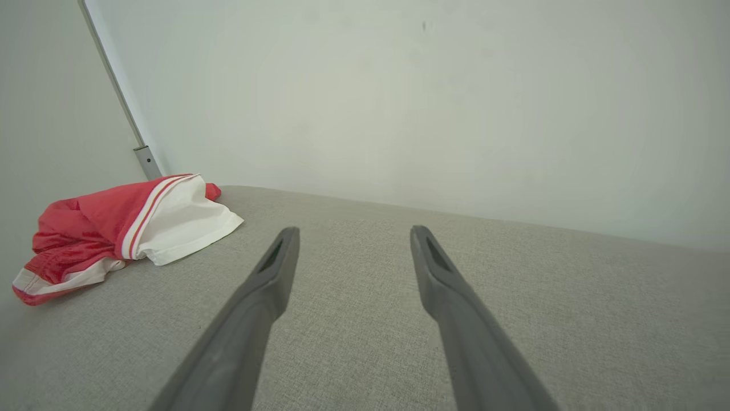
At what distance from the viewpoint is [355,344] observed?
0.669 ft

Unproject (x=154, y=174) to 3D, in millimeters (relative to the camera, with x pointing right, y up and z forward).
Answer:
(-662, 94, 874)

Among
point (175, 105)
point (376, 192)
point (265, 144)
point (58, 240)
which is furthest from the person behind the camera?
point (175, 105)

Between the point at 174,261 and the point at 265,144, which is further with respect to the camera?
the point at 265,144

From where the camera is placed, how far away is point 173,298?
0.872 ft

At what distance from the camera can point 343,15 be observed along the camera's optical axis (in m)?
0.455

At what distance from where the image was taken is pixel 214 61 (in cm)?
61.6

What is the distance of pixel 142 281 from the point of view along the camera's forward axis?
29.6 cm

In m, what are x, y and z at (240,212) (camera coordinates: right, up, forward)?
(-0.180, -0.013, 0.411)

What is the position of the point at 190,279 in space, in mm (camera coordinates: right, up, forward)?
(-178, -78, 286)

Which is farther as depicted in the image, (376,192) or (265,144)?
(265,144)

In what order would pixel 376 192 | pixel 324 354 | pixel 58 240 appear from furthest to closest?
pixel 376 192, pixel 58 240, pixel 324 354

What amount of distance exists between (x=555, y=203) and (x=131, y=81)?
3.550 ft

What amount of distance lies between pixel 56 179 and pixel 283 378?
35.85 inches

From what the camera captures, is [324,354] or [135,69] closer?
[324,354]

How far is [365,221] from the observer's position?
0.357 m

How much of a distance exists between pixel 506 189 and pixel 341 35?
38.0 cm

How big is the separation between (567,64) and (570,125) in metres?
0.083

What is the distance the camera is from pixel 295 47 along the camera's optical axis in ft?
1.700

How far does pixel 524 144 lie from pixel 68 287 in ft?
1.982

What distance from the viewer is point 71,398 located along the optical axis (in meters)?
0.196

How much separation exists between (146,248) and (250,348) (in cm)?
32.7

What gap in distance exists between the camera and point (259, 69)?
573 mm
